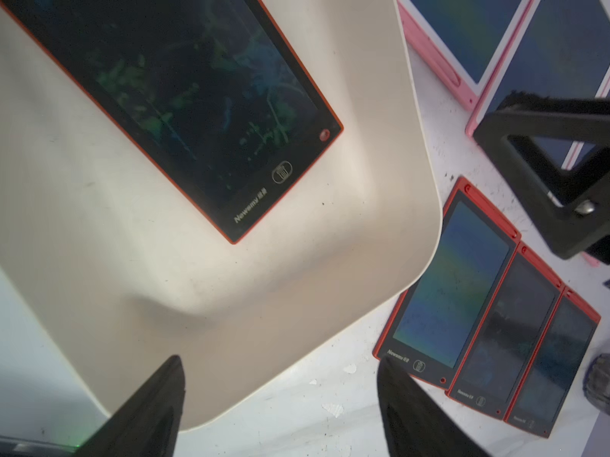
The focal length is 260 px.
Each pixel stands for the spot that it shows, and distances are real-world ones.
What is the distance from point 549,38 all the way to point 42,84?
20.64 inches

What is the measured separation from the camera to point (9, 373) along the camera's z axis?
170 millimetres

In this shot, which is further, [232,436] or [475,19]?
[475,19]

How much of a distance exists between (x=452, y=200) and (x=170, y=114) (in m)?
0.31

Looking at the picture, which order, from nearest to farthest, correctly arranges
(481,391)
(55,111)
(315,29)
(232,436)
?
(55,111)
(315,29)
(232,436)
(481,391)

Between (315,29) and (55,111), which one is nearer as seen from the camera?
(55,111)

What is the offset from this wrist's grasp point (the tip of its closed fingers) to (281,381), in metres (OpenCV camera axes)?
(-0.017, 0.095, 0.164)

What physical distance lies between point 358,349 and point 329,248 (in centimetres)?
12.0

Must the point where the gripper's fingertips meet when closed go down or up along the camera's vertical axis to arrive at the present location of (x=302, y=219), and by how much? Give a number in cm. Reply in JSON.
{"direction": "up", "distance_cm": 5.7}

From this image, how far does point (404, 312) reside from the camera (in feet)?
1.02

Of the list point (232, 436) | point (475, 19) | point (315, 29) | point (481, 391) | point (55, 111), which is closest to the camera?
point (55, 111)

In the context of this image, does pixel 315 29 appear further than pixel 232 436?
No

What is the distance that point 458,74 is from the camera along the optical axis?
29.1 centimetres

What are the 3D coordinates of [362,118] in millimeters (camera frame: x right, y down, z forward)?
(51, -95, 240)

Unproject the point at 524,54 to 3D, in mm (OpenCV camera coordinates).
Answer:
(260, -195, 327)

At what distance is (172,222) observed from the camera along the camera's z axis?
0.646 ft

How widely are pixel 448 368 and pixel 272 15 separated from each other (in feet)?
1.39

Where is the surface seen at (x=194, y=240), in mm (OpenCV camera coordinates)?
(-92, 9, 205)

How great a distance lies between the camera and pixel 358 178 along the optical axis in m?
0.26

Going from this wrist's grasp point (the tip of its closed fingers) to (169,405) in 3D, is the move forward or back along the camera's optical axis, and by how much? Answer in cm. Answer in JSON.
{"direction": "back", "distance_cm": 1.9}

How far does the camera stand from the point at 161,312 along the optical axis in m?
0.20

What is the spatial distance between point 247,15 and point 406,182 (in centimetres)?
17.8

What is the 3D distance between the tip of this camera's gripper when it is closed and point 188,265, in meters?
0.14

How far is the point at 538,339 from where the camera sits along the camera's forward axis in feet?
1.42

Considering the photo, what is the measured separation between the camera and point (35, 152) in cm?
15.5

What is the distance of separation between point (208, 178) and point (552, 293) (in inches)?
20.73

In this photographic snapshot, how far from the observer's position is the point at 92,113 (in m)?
0.17
